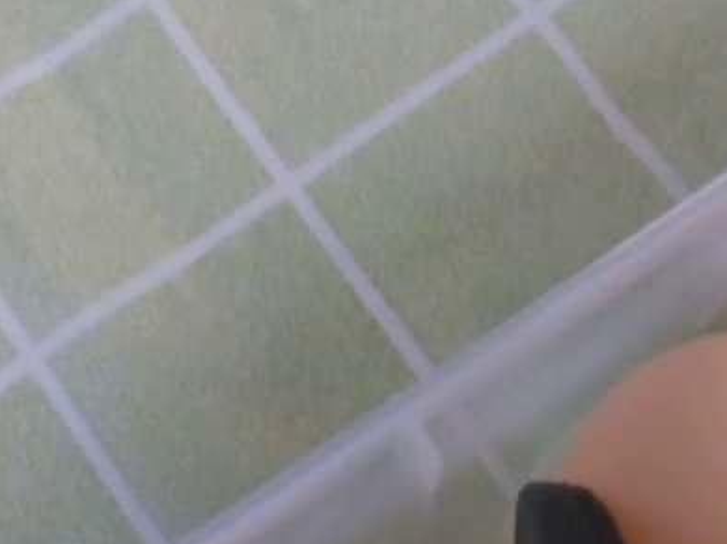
Query: Judging from the image, how far is the spot at pixel x=13, y=498 from the box wall at x=373, y=455?
Result: 54 mm
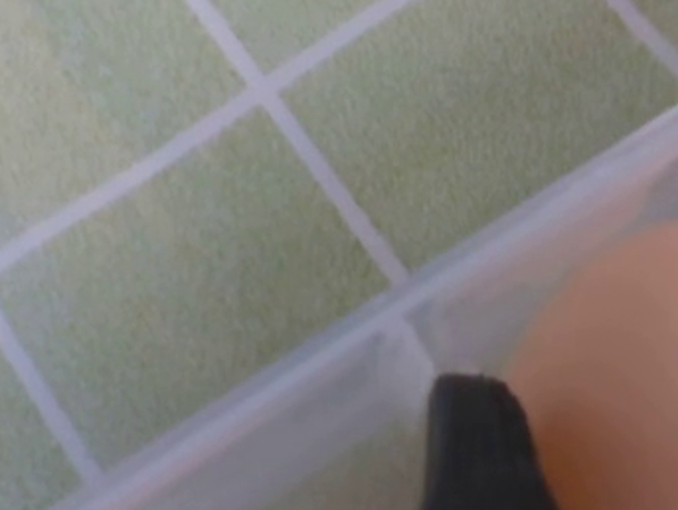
Query: Judging from the image, how far is the box wall at x=252, y=443 from the spot at pixel x=157, y=40?
Result: 58 mm
